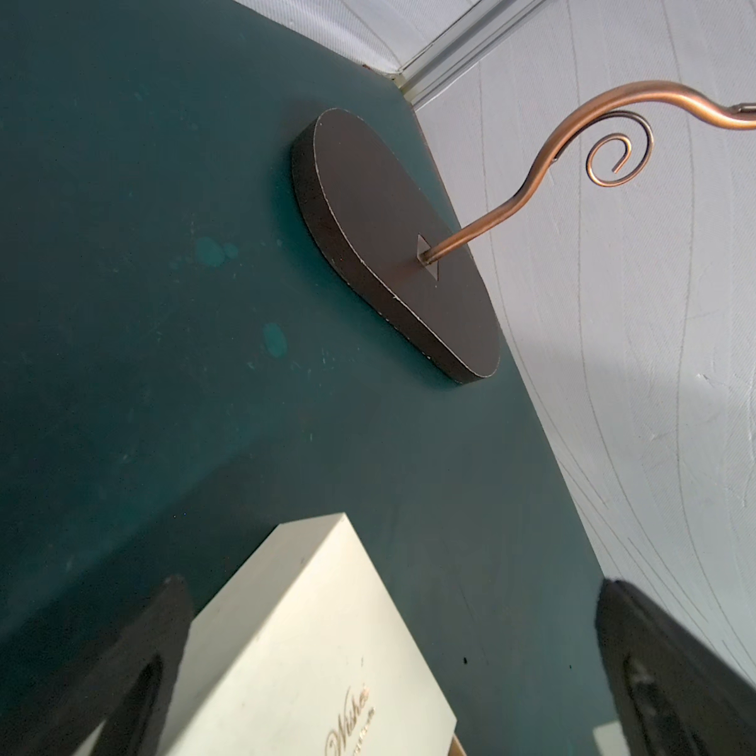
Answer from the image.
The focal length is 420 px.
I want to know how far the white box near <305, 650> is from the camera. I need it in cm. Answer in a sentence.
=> The camera is separated from the white box near <305, 650> by 11.1 centimeters.
